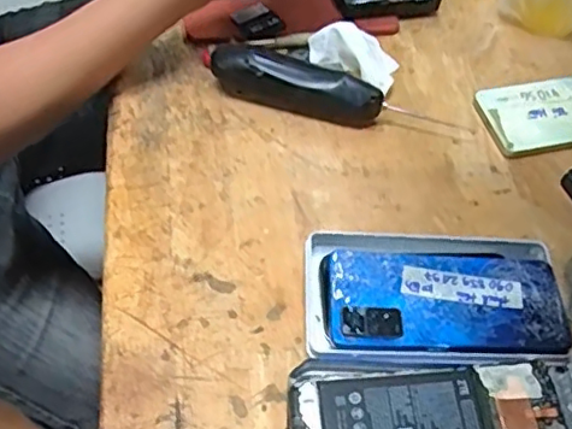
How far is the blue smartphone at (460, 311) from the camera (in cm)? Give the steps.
Edge pixels: (319, 303), (565, 311)
Real size parallel to the image plane ≈ 16.9 cm
Apparent size = √((565 - 319)² + (311 - 303)²) = 246 px
Focal length ≈ 680 px
Depth = focal length × real size / apparent size = 680 × 16.9 / 246 = 46.7 cm
